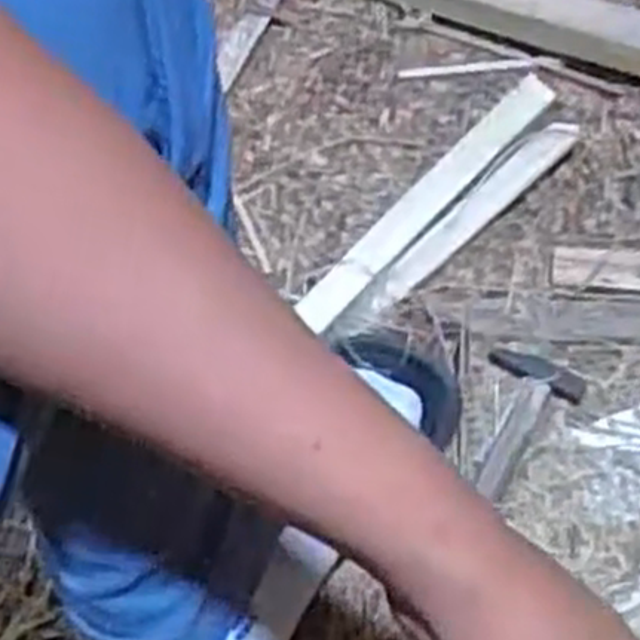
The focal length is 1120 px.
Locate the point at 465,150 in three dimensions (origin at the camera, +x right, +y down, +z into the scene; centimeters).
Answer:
(11.0, -12.9, 83.7)

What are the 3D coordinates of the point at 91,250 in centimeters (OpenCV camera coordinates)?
(-6.0, -1.9, 30.8)

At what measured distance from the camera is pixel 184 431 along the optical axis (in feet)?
1.077

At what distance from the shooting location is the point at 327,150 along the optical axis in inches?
33.79

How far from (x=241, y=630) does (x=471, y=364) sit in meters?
0.256

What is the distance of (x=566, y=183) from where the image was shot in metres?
0.829

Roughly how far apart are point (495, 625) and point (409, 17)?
1.985ft

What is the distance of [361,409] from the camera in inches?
13.81

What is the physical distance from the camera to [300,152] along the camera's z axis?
0.860 meters

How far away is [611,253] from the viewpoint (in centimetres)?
79.9

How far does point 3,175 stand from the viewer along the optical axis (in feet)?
0.973

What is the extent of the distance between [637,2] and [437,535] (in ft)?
2.018

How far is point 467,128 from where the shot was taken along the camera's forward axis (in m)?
0.844

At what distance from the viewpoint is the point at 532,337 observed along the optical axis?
2.589ft

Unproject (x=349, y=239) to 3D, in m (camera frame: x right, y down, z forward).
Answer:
(0.023, -0.060, 0.833)

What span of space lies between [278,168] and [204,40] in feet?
1.542
